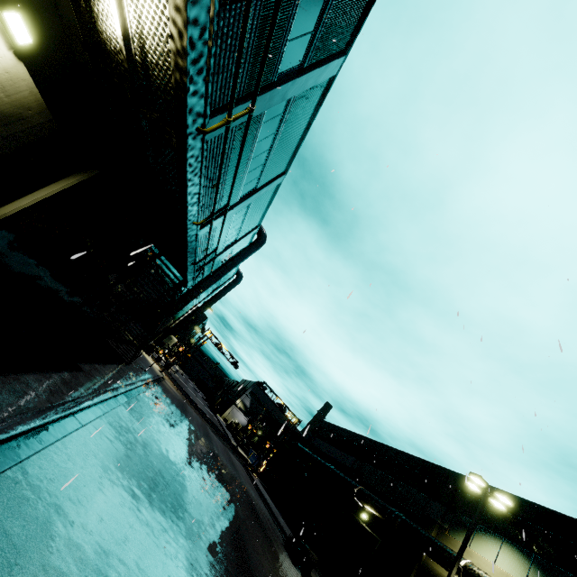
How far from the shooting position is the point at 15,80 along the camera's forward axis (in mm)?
4844

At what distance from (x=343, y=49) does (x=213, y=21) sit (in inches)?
459

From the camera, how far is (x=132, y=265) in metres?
14.2

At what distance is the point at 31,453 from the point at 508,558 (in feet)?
71.2

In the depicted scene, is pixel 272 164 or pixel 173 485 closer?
pixel 173 485

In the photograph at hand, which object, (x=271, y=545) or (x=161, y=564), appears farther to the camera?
(x=271, y=545)

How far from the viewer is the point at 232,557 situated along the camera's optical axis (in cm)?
973

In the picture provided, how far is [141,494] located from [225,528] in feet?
18.9

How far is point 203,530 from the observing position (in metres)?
9.41

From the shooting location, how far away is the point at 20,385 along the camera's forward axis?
20.1 ft

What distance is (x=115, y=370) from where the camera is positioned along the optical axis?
15094mm

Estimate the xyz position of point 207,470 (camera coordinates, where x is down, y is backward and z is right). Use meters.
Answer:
(10.71, -17.02, -4.76)

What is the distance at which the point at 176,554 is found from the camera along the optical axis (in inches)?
271

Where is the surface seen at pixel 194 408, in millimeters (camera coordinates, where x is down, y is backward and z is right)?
(15866, -38031, -12420)

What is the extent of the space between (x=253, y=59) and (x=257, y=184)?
9.21 metres

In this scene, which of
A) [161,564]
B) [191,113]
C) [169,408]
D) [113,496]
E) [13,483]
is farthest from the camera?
[169,408]

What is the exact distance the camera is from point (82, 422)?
7.79 m

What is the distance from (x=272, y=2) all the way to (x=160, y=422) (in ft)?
60.7

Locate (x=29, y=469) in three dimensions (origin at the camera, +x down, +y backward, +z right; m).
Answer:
(3.10, -4.95, -4.44)

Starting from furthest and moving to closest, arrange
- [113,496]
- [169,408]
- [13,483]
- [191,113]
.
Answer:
1. [169,408]
2. [113,496]
3. [13,483]
4. [191,113]

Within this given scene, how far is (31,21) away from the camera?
14.4ft

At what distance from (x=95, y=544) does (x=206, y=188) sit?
1214 cm
